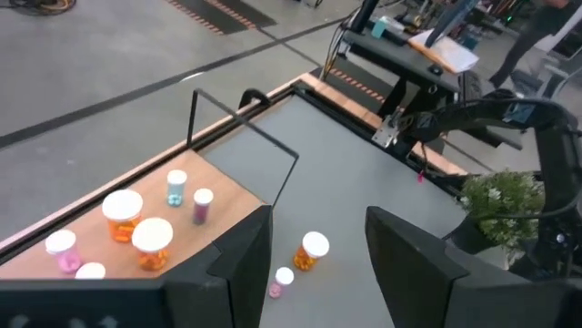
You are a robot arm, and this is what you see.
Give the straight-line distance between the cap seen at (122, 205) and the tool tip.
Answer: ~33.3 centimetres.
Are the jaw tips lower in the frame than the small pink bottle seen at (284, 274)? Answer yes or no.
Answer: No.
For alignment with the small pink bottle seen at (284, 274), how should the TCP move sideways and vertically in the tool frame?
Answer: Left 2.5 centimetres, then down 23.5 centimetres.
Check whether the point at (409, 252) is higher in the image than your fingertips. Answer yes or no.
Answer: No.
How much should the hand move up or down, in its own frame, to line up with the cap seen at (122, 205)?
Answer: Down 11.1 centimetres.
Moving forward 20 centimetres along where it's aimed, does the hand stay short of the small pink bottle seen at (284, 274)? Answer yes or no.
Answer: Yes.
